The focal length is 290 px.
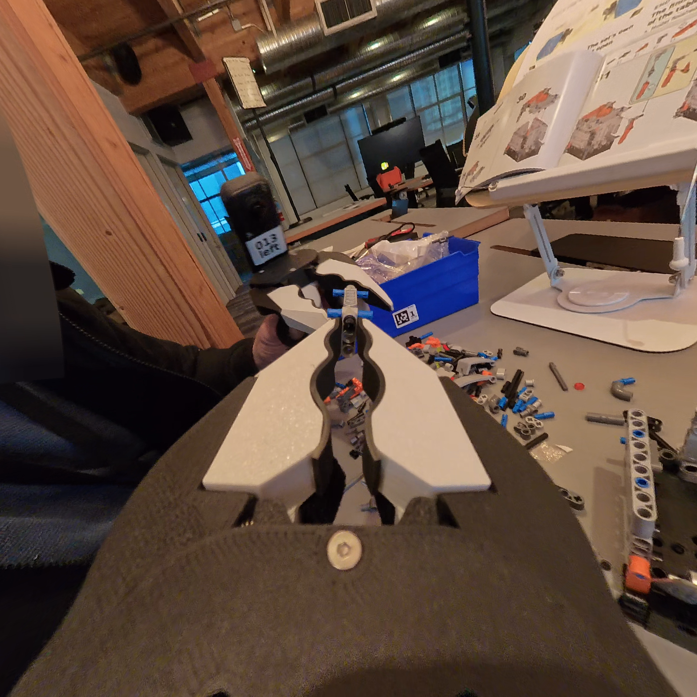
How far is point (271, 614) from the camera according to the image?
0.042m

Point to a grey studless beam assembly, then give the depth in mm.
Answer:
[349,320], 138 mm

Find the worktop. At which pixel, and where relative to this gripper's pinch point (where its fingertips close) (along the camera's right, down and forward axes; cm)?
(565, 362), offset (24.0, 3.0, 17.1)

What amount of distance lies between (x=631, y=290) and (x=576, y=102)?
231mm

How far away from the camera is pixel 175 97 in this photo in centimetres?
429.4

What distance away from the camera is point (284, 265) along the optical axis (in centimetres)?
29.6

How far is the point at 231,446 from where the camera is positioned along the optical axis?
7.1cm

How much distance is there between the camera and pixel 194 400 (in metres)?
0.350

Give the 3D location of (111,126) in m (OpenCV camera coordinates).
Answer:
(-0.516, -0.485, 0.638)

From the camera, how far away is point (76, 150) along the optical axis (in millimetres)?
555

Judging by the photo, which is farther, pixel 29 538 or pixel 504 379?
pixel 504 379

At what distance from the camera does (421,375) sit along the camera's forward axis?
0.095m

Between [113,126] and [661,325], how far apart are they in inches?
40.61

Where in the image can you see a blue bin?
(433, 290)

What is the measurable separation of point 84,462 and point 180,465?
11.16 inches

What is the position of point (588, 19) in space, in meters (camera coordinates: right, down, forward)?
(0.276, -0.380, 0.337)

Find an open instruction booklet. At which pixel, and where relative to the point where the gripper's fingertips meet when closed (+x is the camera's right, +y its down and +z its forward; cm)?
[588, 105], offset (25.3, -24.1, 15.6)

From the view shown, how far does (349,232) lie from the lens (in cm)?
162.5

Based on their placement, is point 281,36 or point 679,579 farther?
point 281,36

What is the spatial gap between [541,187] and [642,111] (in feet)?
0.288

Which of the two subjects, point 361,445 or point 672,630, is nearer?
point 672,630
